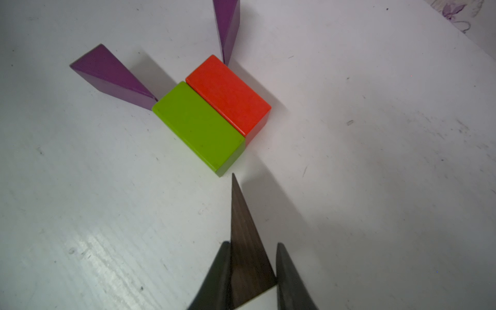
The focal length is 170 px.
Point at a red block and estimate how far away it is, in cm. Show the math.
Position in the image: (223, 89)
Edge pixels: (217, 110), (245, 83)
Span in the image = √((245 - 217)² + (110 - 83)²) = 39 px
Real span ≈ 2.8 cm
Distance from the camera = focal length × real span / span in the image = 170 × 2.8 / 39 = 12.2 cm
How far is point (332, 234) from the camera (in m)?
0.135
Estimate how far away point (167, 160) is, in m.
0.138
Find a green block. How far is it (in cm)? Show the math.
Position in the image: (186, 113)
Edge pixels: (185, 143), (216, 111)
Span in the image = √((216 - 185)² + (143 - 111)²) = 45 px
Real span ≈ 2.9 cm
Distance from the camera = focal length × real span / span in the image = 170 × 2.9 / 45 = 11.0 cm
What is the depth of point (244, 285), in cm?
7.7
